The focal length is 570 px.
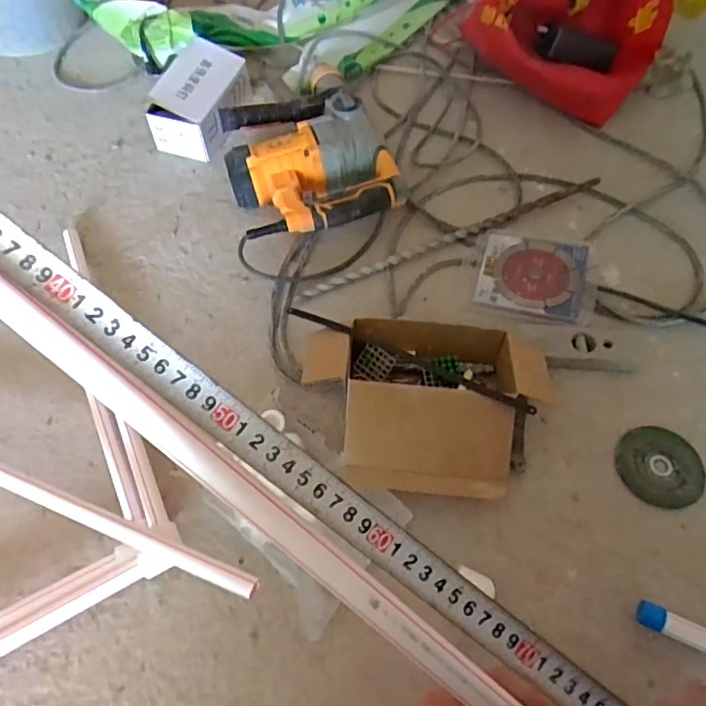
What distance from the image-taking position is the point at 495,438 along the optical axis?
59.3cm

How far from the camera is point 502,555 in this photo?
1.948 feet

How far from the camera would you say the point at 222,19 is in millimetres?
1004

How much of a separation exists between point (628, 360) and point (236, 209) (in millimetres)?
587

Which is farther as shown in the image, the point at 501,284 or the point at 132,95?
the point at 132,95

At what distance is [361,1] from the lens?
3.445 feet

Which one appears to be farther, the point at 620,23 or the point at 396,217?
the point at 620,23

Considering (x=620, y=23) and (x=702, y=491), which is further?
(x=620, y=23)

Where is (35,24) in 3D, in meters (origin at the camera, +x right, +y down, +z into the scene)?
(-0.579, -0.599, 1.031)

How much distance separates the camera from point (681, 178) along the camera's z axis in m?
0.848

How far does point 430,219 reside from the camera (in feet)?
2.710

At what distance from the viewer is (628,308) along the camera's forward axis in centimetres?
71.9

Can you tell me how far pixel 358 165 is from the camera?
820mm

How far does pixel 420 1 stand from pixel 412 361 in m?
0.791

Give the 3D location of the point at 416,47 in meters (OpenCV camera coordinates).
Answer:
(0.118, -0.564, 1.045)

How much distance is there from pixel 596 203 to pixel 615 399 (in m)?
0.311

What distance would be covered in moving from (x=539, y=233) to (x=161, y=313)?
0.546 m

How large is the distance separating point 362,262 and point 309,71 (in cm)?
40.4

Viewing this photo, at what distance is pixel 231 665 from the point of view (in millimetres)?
558

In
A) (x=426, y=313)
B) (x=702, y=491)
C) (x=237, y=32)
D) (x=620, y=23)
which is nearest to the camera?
(x=702, y=491)

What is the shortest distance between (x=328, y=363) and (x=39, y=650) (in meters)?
0.410

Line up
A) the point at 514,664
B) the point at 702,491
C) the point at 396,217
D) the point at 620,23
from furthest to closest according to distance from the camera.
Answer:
the point at 620,23
the point at 396,217
the point at 702,491
the point at 514,664

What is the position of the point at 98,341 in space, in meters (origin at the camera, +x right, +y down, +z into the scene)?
(-0.124, -0.006, 0.275)
